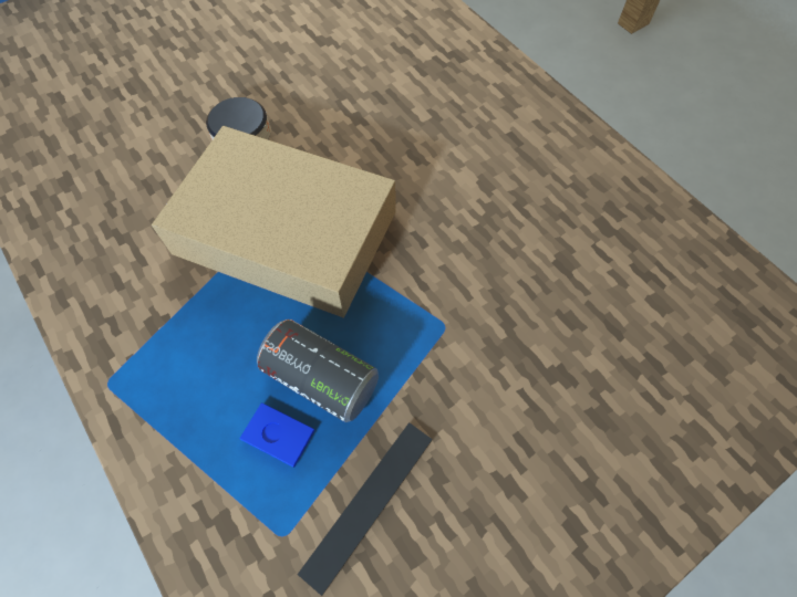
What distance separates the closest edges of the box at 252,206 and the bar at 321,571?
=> 0.15 m
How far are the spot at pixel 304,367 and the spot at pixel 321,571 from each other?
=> 0.20 m
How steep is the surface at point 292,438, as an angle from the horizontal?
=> 0 degrees
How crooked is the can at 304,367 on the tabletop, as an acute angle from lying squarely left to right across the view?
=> 31 degrees
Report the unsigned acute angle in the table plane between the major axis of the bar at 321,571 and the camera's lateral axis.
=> 54 degrees
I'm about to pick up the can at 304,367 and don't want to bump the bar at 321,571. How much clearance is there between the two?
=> 0.05 m
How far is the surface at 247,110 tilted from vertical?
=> 90 degrees
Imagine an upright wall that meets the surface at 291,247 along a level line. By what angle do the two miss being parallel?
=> 90 degrees
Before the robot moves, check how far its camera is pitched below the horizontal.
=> 63 degrees
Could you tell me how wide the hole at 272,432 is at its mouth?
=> 0.02 m
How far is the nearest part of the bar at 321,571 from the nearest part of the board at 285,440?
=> 0.07 m
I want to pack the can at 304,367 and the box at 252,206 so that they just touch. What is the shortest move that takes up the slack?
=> 0.04 m
